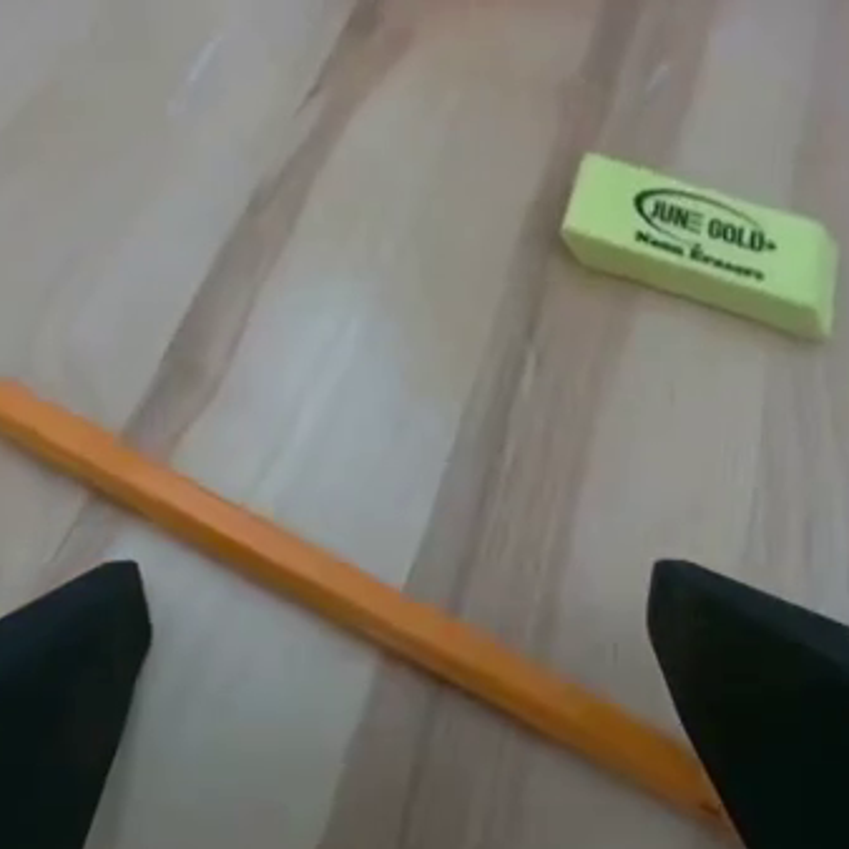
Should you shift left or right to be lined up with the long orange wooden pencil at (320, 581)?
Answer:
Left.
